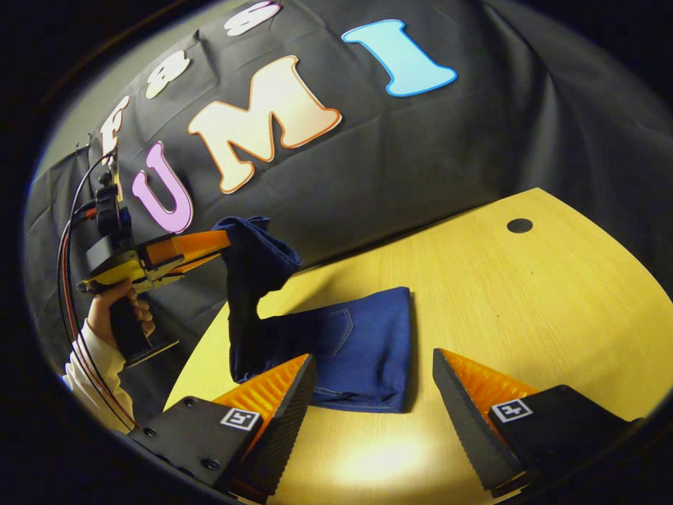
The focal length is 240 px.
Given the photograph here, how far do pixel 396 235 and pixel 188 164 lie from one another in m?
0.59

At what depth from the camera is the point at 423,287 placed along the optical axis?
1.238 feet

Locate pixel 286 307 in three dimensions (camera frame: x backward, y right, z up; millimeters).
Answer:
(-553, -125, -152)

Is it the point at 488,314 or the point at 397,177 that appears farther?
the point at 397,177

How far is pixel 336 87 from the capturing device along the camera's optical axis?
0.37 meters

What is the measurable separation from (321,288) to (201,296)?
0.51 meters

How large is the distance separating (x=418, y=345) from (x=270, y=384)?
0.773 feet

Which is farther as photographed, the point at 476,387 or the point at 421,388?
the point at 421,388

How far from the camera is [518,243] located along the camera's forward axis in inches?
12.88

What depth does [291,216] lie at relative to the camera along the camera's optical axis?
0.55 m

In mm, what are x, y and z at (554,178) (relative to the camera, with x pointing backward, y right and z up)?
(-384, 564, 236)

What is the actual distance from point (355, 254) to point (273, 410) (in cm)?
54.2

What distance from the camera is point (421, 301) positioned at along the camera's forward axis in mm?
352

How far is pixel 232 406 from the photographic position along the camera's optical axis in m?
0.08

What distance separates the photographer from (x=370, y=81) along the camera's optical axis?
35.4cm

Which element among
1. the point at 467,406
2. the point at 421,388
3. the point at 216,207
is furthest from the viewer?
the point at 216,207

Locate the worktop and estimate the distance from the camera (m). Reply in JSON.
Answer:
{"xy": [525, 302], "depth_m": 0.230}

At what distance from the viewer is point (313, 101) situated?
0.40 m
